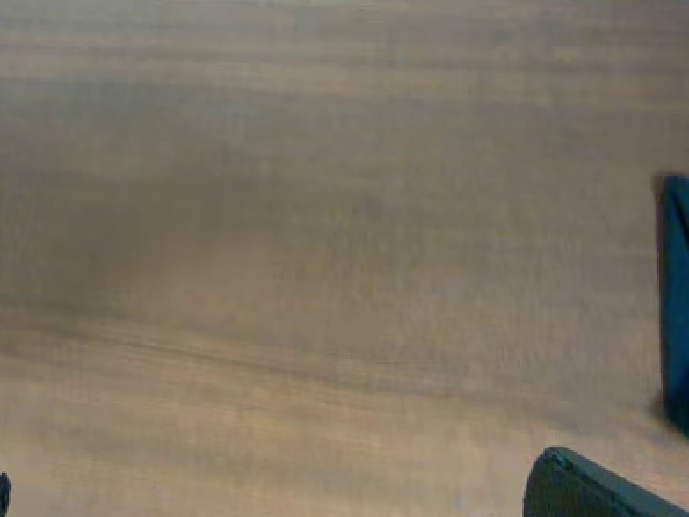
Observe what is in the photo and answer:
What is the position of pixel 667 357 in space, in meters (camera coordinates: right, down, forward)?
(0.213, 0.067, 0.412)

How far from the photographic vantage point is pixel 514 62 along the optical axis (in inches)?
21.29

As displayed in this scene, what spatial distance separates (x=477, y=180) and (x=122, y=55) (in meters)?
0.352

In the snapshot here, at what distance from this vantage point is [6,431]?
36.1cm

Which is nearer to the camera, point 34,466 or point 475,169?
point 34,466

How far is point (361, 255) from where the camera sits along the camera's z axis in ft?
1.441

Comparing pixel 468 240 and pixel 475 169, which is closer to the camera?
pixel 468 240

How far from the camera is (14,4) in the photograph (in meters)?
0.563

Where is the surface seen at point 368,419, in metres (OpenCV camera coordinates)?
(0.015, 0.106, 0.382)

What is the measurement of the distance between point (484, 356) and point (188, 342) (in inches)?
8.12

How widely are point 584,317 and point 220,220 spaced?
0.276 meters

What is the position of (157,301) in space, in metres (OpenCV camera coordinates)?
(-0.140, 0.032, 0.413)

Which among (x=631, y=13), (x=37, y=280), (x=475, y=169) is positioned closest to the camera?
(x=37, y=280)

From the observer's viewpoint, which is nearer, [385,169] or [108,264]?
[108,264]

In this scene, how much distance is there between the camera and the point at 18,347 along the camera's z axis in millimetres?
390

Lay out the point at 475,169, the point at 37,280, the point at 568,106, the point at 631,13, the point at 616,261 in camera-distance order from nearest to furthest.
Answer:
1. the point at 37,280
2. the point at 616,261
3. the point at 475,169
4. the point at 568,106
5. the point at 631,13

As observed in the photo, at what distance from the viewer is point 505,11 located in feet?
1.882

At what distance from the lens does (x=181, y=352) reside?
395mm

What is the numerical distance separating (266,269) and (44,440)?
0.196 meters

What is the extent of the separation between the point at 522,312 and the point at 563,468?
346 mm

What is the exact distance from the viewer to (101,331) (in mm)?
399

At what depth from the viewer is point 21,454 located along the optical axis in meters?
0.355

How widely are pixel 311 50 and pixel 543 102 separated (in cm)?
21.2
